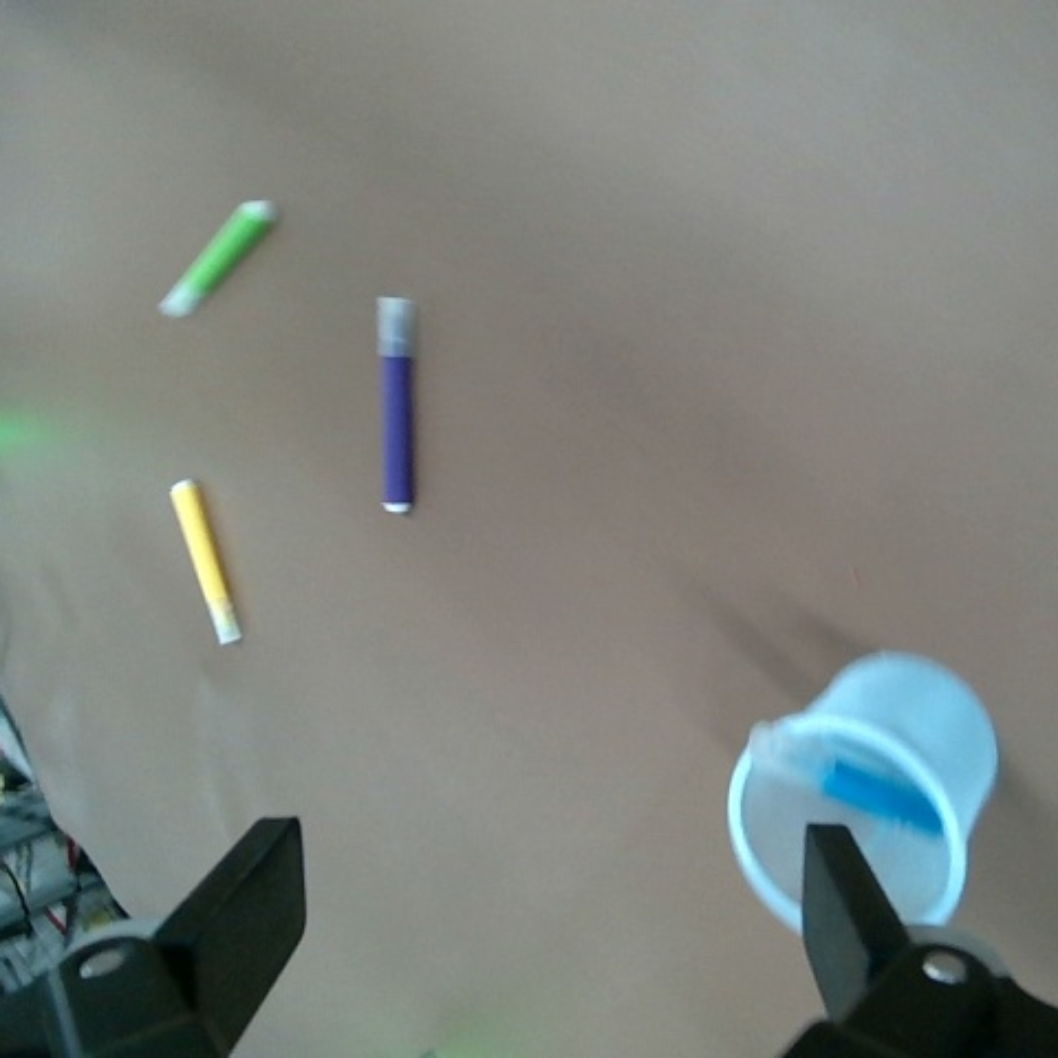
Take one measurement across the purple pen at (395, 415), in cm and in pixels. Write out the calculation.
Actual size ≈ 13.1 cm
Opposite edges: (395, 298), (395, 512)
Apparent size = 512 - 298 = 214 px
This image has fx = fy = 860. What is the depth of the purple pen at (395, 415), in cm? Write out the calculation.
Distance = focal length · actual size / apparent size = 860 · 13.1 / 214 = 52.6 cm
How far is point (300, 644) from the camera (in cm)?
62.8
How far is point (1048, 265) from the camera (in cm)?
33.1
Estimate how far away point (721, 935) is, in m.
0.463
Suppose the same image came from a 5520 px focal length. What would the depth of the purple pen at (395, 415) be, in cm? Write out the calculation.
Distance = focal length · actual size / apparent size = 5520 · 13.1 / 214 = 337.9 cm
